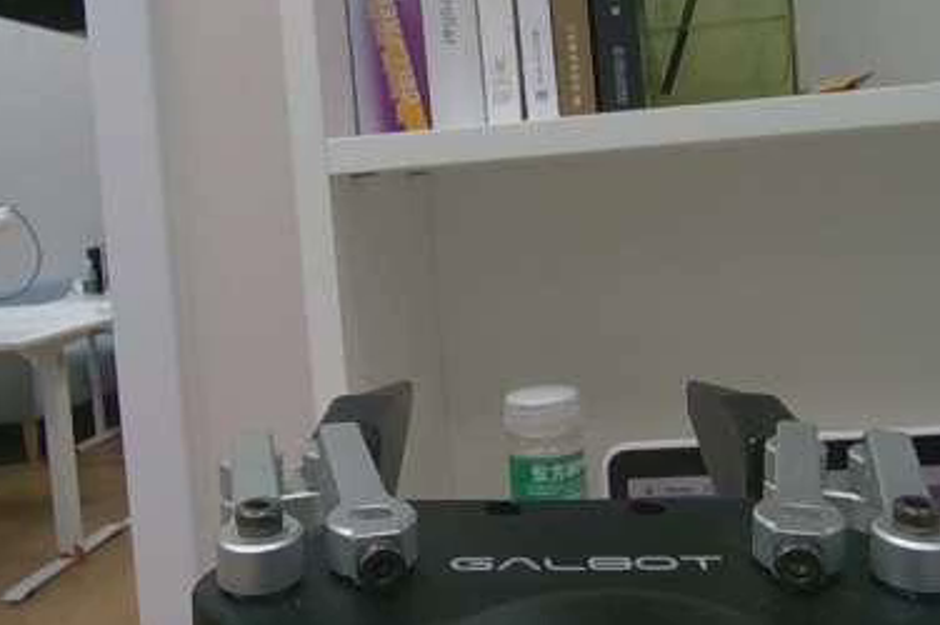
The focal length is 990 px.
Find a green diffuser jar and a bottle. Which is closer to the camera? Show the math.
Green diffuser jar: at (736, 48), depth ≈ 57.9 cm
Bottle: at (541, 413), depth ≈ 50.6 cm
Depths: 50.6 < 57.9
Answer: bottle
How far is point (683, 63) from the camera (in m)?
0.586
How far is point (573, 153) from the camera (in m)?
0.485
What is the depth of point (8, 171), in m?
4.832
